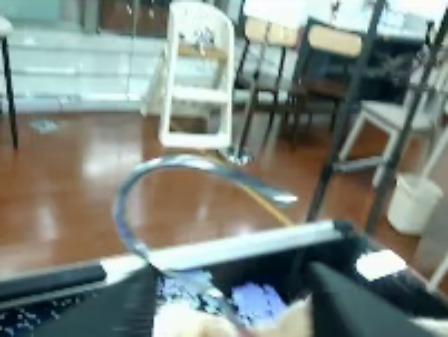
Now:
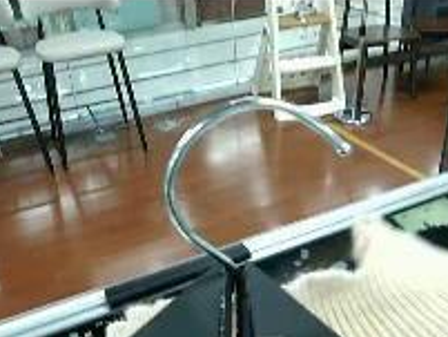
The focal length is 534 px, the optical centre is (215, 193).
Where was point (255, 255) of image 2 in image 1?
[111, 277]
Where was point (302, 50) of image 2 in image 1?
[196, 80]
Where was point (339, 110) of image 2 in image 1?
[224, 146]
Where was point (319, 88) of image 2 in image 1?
[208, 120]
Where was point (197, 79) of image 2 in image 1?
[86, 85]
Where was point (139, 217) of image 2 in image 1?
out of view
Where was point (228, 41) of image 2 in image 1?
[125, 55]
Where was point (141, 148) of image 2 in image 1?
[11, 144]
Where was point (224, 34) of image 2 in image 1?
[121, 47]
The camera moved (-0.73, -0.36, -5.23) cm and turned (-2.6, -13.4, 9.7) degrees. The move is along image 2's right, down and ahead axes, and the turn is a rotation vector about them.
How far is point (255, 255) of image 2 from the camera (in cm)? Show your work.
Match in image 1: (111, 277)
Lens distortion: small
Corrected for the turn = (111, 277) rotated by (2.6, 13.4, -9.7) degrees = (250, 257)
Disparity in x = 250 - 255 = -5 px, too small to triangulate
Depth ≈ 101.9 cm
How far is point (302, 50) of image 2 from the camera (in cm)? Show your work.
Match in image 1: (196, 80)
Lens distortion: small
Corrected for the turn = (196, 80) rotated by (2.6, 13.4, -9.7) degrees = (301, 47)
Disparity in y = 47 - 50 = -3 px, too small to triangulate
Depth ≈ 347.3 cm
